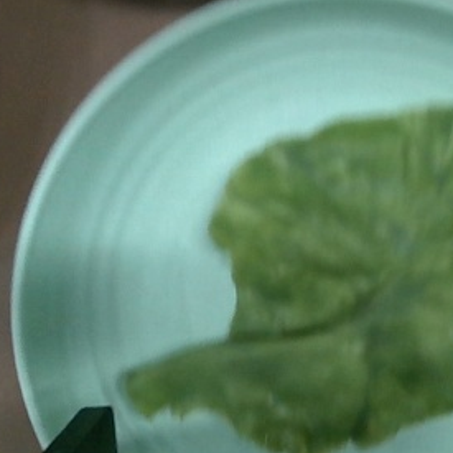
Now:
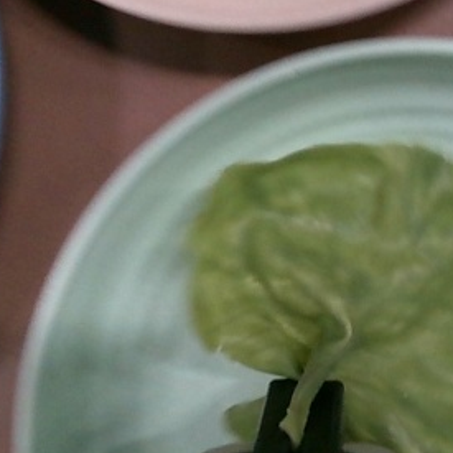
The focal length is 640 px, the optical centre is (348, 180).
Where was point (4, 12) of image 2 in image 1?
out of view
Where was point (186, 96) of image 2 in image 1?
[150, 25]
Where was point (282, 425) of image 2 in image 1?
on the gripper
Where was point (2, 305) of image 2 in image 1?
out of view
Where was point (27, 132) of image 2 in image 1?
[2, 60]
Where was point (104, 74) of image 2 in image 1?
[71, 6]
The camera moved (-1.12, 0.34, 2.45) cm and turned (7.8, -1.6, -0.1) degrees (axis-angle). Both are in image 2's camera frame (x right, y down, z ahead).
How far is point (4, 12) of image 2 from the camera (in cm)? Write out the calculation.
Match in image 1: out of view, so can't triangulate
Depth by eye ≈ 19.0 cm
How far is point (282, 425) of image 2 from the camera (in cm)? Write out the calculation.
Match in image 1: it moves with the camera, so can't triangulate
Depth by eye ≈ 13.6 cm
